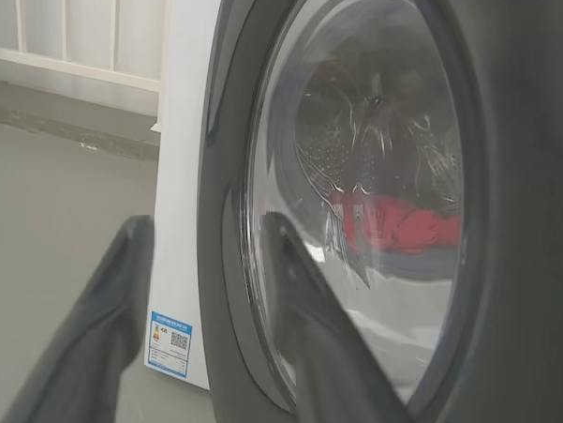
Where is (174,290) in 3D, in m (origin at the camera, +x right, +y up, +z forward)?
(-0.153, -0.115, 0.647)

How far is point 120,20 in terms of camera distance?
4.389 ft

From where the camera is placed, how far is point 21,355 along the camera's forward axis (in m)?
0.72

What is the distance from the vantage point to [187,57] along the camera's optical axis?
49.7 centimetres

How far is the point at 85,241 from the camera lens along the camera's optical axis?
1.01 meters

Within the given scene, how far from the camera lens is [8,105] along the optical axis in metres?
1.43

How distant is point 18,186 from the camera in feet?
3.85

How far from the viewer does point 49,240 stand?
995 millimetres

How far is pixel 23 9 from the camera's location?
135.1 centimetres

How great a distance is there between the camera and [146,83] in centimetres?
140.9

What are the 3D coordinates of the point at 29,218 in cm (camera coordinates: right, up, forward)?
(-62.3, -2.0, 105.0)

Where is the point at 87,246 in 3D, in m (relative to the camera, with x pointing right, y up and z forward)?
(-0.445, -0.084, 1.002)

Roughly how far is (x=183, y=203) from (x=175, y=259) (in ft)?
0.32
